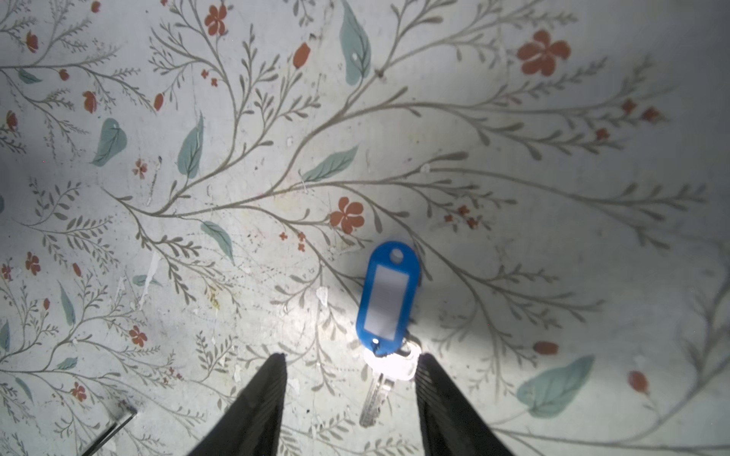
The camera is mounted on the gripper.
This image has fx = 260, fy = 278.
Fingertips: closer than 0.068 meters to the blue-tagged key at (394, 268)? Answer: Yes
